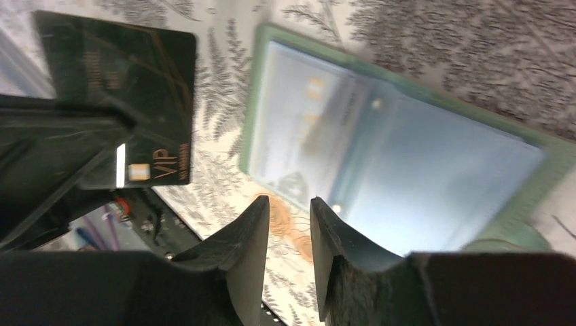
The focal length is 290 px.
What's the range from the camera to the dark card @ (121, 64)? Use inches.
4.6in.
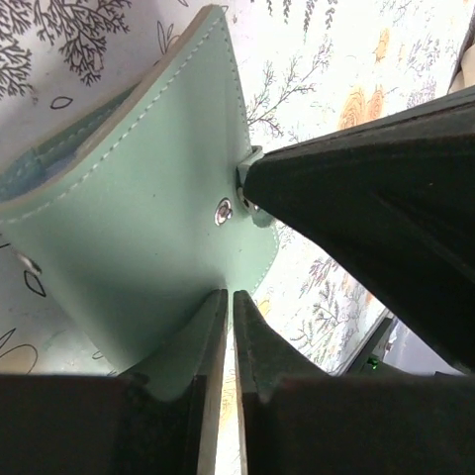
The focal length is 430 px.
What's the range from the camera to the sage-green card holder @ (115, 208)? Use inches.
3.8in.
